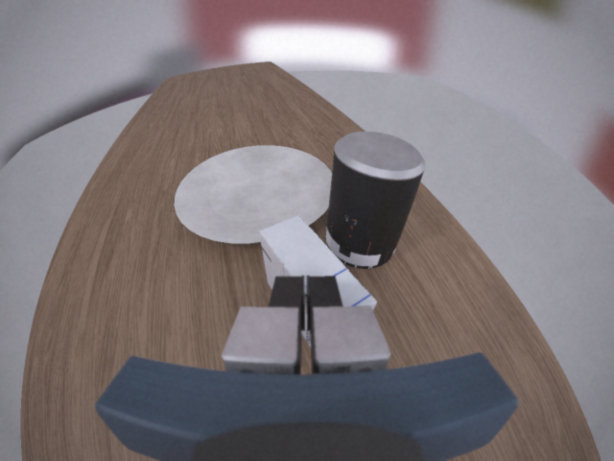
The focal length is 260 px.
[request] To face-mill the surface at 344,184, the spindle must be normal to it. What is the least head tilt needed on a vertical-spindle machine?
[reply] 90 deg
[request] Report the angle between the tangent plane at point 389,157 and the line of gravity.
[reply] 90 deg
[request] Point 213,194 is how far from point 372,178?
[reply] 220 millimetres
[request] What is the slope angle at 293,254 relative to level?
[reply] 0 deg
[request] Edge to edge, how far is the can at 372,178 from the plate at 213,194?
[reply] 10 millimetres
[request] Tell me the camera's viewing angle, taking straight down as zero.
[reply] 45 deg
